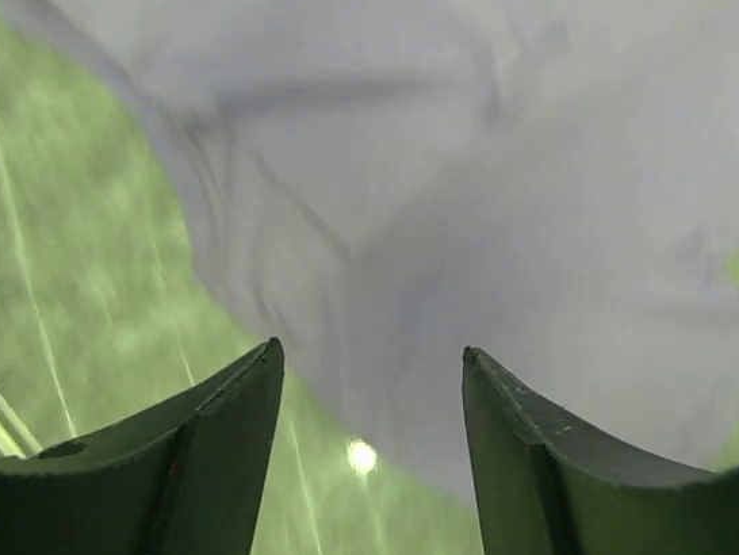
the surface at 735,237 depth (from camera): 0.307 m
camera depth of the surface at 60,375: 0.311 m
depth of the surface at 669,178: 0.305 m
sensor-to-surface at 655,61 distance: 0.301 m
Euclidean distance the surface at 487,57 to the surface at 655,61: 0.098 m
